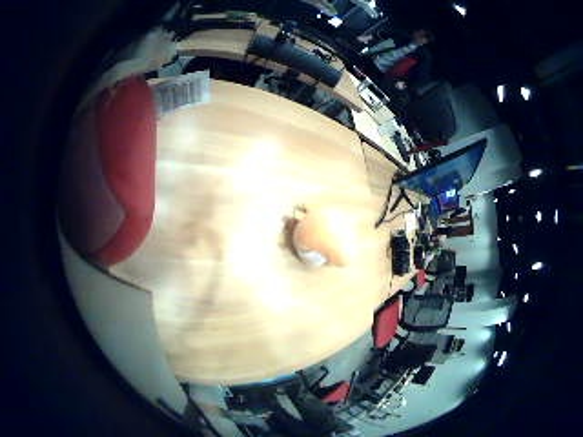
As for the spot at (292, 152) and the spot at (359, 233), the farther away is the spot at (359, 233).
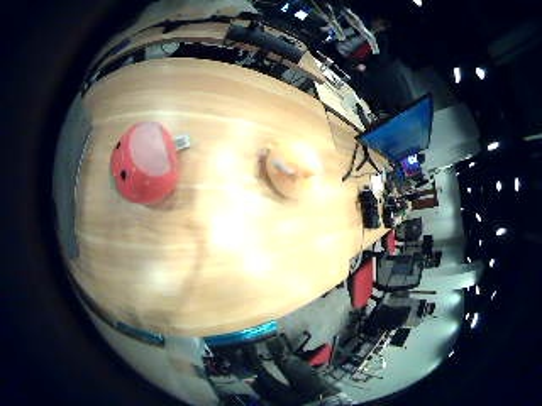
As for the spot at (253, 85) and the spot at (249, 237), the farther away is the spot at (253, 85).
